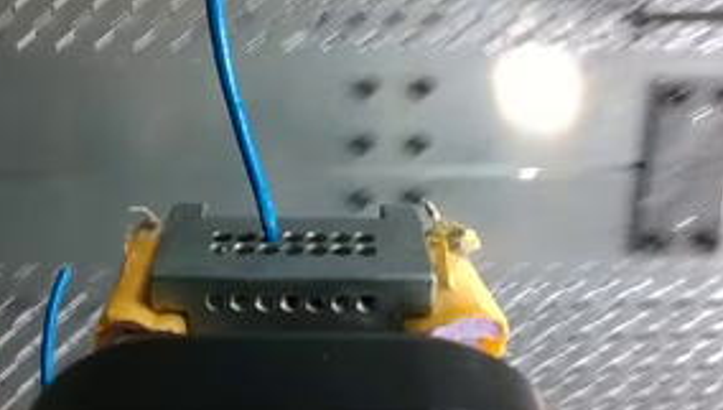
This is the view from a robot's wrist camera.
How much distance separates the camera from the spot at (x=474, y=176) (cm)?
46 cm
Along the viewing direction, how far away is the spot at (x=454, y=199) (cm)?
46 cm
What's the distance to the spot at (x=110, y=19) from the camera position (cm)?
42 cm
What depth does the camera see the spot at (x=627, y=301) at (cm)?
49 cm
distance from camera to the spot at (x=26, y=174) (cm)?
43 cm
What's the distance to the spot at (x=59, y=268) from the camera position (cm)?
44 cm
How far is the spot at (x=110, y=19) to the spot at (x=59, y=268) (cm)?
15 cm
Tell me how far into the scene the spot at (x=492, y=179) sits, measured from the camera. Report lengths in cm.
46 cm
